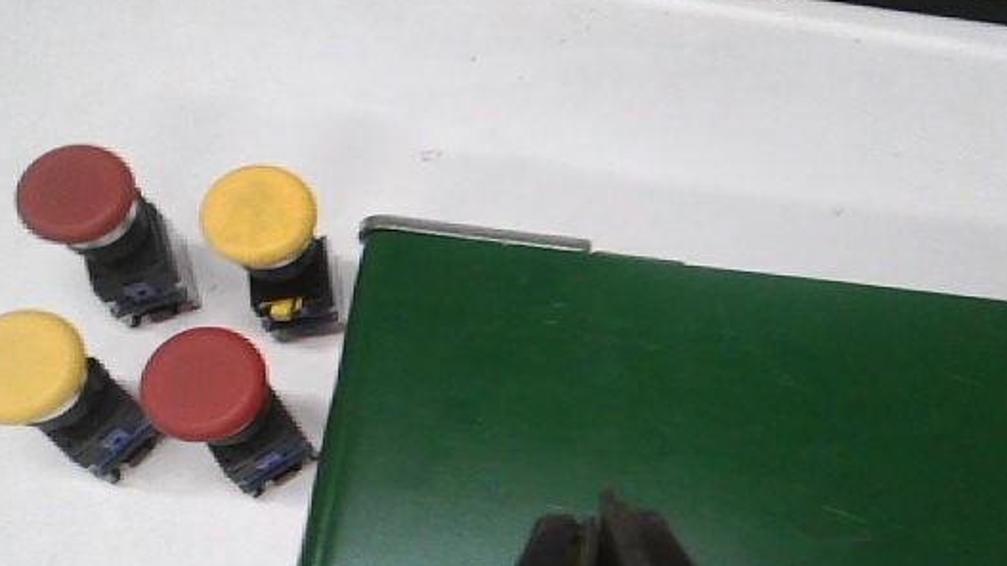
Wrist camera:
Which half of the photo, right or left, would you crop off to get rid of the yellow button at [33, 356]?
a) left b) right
a)
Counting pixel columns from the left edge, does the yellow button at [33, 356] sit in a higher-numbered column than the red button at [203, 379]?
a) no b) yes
a)
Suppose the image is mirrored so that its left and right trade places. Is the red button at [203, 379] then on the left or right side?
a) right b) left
a)
